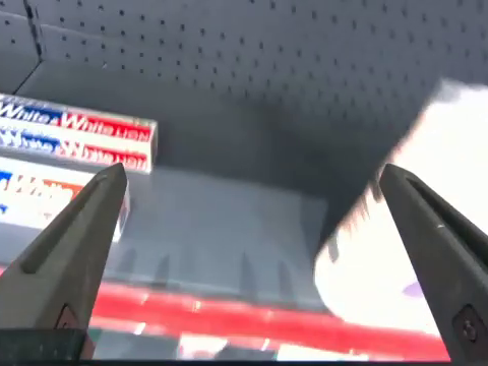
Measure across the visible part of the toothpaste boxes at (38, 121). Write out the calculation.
Physical size: about 5.4 cm
Edge pixels: (33, 152), (42, 101)
Size in pixels = sqrt((42 - 33)^2 + (152 - 101)^2) = 52 px
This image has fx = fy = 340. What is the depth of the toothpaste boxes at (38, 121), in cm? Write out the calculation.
Depth = focal length * physical size / size in pixels = 340 * 5.4 / 52 = 35.3 cm
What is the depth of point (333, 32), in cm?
44.9
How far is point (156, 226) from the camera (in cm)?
32.5
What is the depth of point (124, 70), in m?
0.494
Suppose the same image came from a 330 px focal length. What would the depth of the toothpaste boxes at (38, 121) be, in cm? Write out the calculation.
Depth = focal length * physical size / size in pixels = 330 * 5.4 / 52 = 34.3 cm
